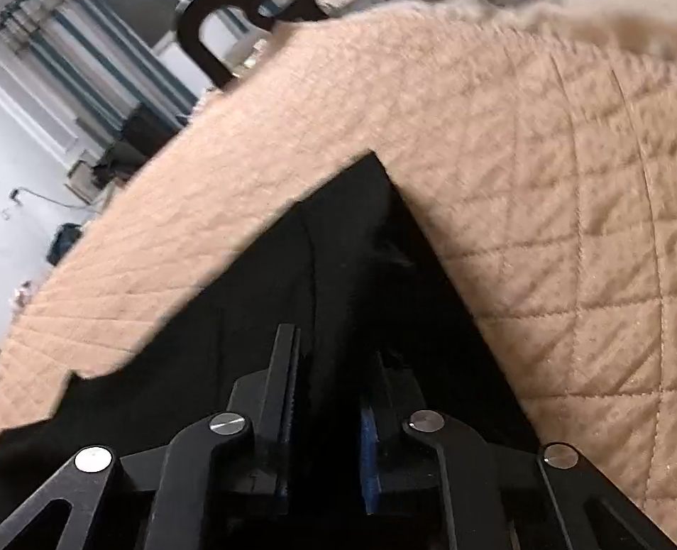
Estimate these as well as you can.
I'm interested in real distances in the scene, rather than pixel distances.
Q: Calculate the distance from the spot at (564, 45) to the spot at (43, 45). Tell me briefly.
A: Best guess: 485 centimeters.
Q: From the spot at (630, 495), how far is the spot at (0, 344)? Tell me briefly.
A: Just about 236 centimeters.
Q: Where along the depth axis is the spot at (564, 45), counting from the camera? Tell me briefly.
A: 18 centimeters or so.
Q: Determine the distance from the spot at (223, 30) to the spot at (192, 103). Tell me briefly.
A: 82 centimeters or so.
